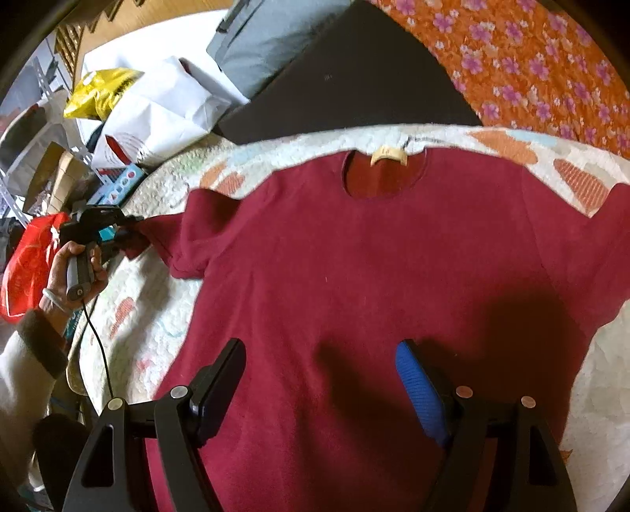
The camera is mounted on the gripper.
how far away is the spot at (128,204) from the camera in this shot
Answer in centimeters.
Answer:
52.6 centimeters.
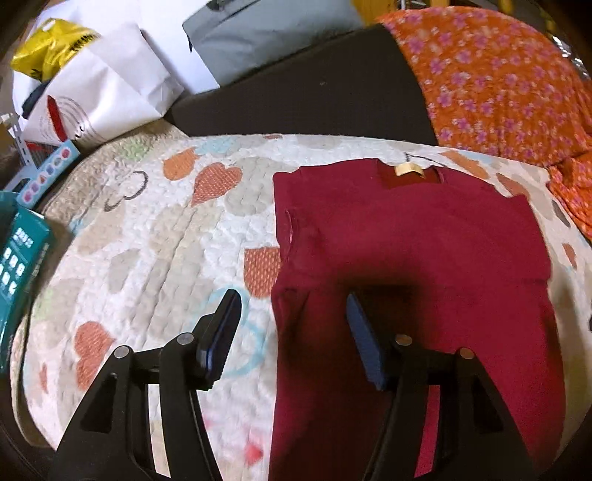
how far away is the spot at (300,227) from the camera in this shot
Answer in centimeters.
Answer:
22.4 centimeters.
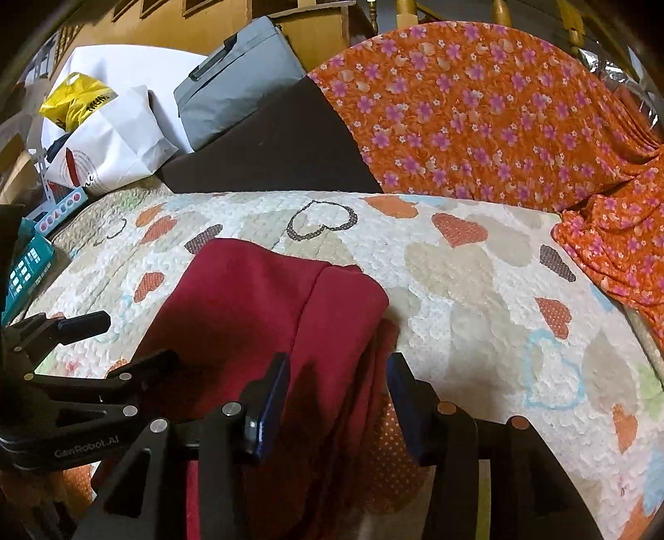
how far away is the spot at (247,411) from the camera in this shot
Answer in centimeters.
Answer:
7.5 centimeters.
